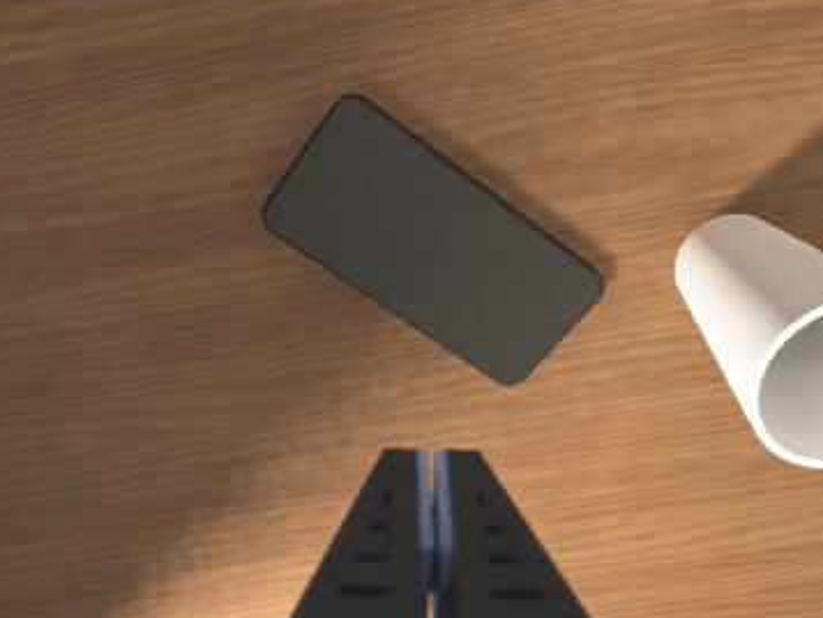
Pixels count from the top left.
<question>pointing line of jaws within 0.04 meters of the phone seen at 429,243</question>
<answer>no</answer>
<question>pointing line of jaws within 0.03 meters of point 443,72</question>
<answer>yes</answer>
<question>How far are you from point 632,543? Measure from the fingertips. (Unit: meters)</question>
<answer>approx. 0.394 meters</answer>
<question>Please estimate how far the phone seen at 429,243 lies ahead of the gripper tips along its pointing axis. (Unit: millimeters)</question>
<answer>approx. 260 millimeters</answer>
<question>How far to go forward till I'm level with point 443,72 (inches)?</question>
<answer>approx. 10.7 inches</answer>
